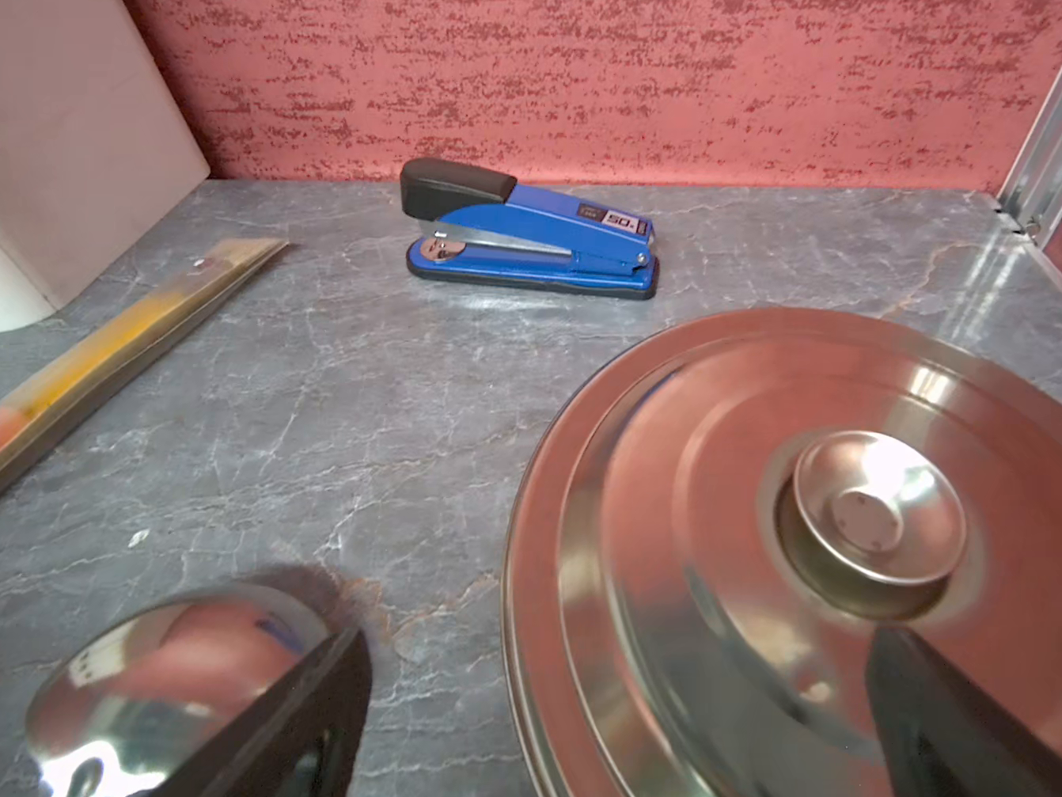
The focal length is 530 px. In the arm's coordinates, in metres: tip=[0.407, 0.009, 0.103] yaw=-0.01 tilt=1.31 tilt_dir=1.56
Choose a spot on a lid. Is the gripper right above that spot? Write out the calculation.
Lid: pixel (797, 480)
Where the gripper would land: (621, 789)
Gap right in the picture ≈ 0.063 m
Gap up in the picture ≈ 0.076 m
Picture right, in the arm's axes = (cos(yaw), sin(yaw)) = (cos(-0.01), sin(-0.01)) = (1.000, -0.010)
Picture up, in the arm's axes = (-sin(yaw), cos(yaw)) = (0.010, 1.000)
Move = gap right · picture right + gap up · picture up = 0.063 · (1.000, -0.010) + 0.076 · (0.010, 1.000) = (0.064, 0.075) m
Goal = tip + move = (0.407, 0.009) + (0.064, 0.075) = (0.471, 0.084) m
Distance to move = √(0.064² + 0.075²) = 0.099 m
Lined up (within 0.02 m)? 0.099 ≥ 0.02, so no
